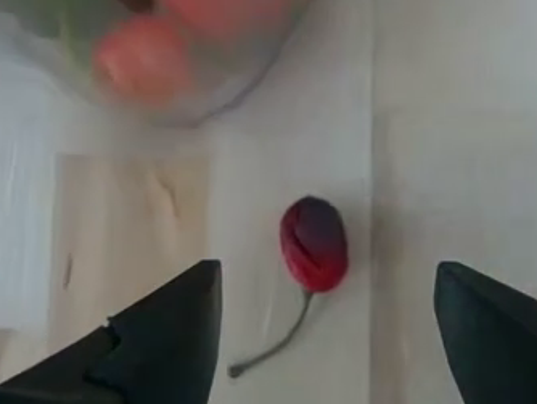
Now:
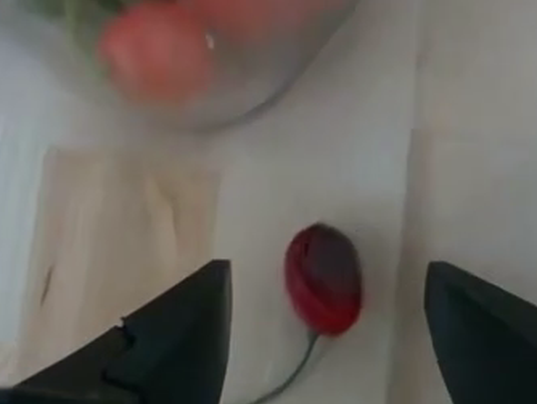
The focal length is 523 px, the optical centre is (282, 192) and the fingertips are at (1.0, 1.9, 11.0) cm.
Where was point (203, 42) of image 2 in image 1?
[181, 48]
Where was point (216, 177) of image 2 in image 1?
[206, 167]
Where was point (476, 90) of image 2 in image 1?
[427, 69]
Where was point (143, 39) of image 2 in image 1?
[130, 49]
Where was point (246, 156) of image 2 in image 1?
[231, 146]
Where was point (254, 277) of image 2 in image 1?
[251, 249]
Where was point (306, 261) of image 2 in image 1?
[298, 229]
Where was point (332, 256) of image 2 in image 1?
[319, 223]
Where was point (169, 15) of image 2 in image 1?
[149, 26]
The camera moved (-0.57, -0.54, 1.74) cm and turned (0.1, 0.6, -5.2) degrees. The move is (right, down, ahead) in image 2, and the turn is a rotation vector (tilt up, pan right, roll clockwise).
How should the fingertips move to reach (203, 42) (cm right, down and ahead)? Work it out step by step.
Same point in image 1: (181, 48)
Lens distortion: small
With the camera's turn undone = (181, 48) rotated by (-0.1, -0.6, 5.2) degrees = (189, 40)
Parallax in x = 189 - 203 = -14 px
Pixels from centre = 189 - 282 = -93 px
Depth = (focal length × move right - pixels from centre × move ahead) / parallax = (523 × (-0.57) - (-93) × 1.74) / (-14) = (-298.11 - (-161.82)) / (-14) = -136.29 / (-14) = 9.7 cm
Right of the camera = (x - centre x) × depth / focal length = (203 - 282) × 9.7 / 523 = -1.5 cm
Down from the camera = (y - centre y) × depth / focal length = (42 - 192) × 9.7 / 523 = -2.8 cm
Offset = (right, down, depth) - fingertips = (-1.5, -2.8, 9.7) - (1.0, 1.9, 11.0) = (-2.5, -4.7, -1.3) cm
Between the fingers? no
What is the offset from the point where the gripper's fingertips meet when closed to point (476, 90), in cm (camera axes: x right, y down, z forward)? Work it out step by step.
Same point in image 1: (427, 69)
Lens distortion: small
With the camera's turn undone = (427, 69) rotated by (-0.1, -0.6, 5.2) degrees = (432, 84)
Parallax in x = 432 - 476 = -44 px
Pixels from centre = 432 - 282 = 150 px
Depth = (focal length × move right - pixels from centre × move ahead) / parallax = (523 × (-0.57) - 150 × 1.74) / (-44) = (-298.11 - 261) / (-44) = -559.11 / (-44) = 12.7 cm
Right of the camera = (x - centre x) × depth / focal length = (476 - 282) × 12.7 / 523 = 4.7 cm
Down from the camera = (y - centre y) × depth / focal length = (90 - 192) × 12.7 / 523 = -2.5 cm
Offset = (right, down, depth) - fingertips = (4.7, -2.5, 12.7) - (1.0, 1.9, 11.0) = (3.7, -4.4, 1.7) cm
Between the fingers? no
